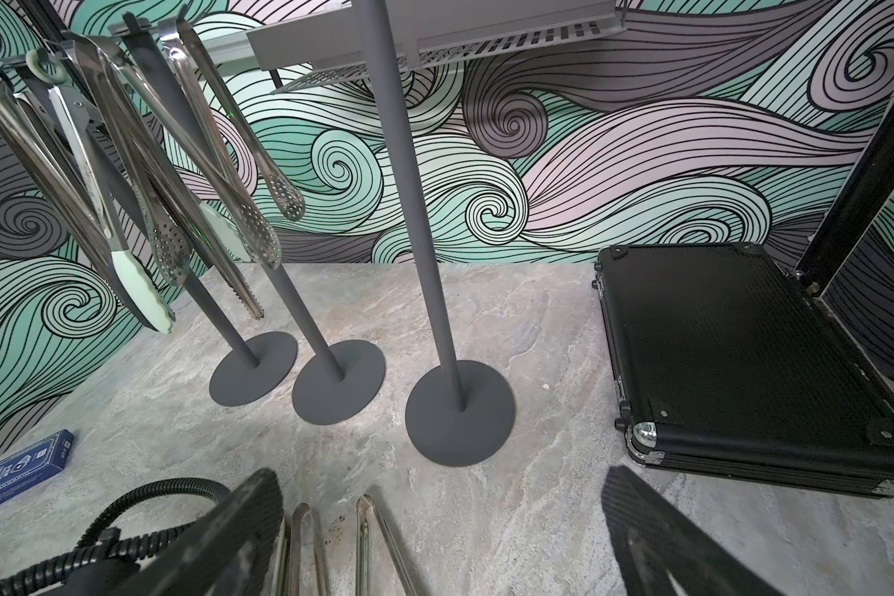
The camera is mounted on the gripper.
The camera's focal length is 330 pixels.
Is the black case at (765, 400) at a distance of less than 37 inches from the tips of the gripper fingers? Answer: Yes
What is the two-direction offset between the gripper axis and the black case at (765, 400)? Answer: Right by 12.5 inches / down by 5.6 inches
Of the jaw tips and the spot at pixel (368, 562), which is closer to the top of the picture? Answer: The jaw tips
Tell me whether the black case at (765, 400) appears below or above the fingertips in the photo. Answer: Above
